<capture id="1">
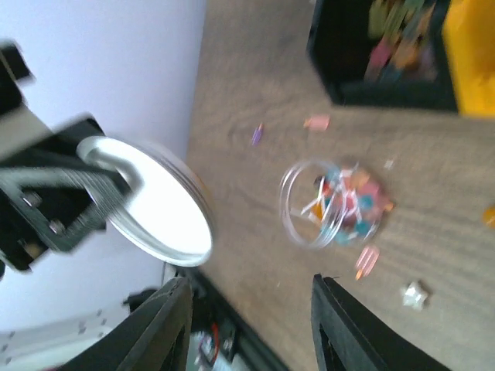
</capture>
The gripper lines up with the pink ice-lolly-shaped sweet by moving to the right.
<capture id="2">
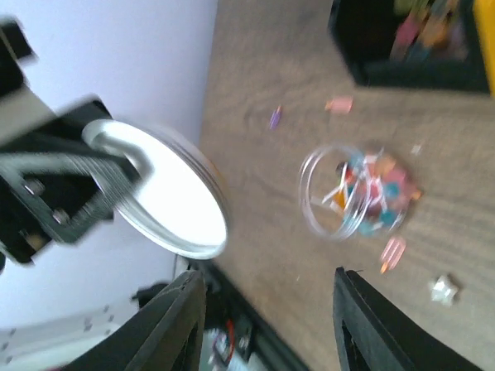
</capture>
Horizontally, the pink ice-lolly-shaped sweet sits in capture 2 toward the right.
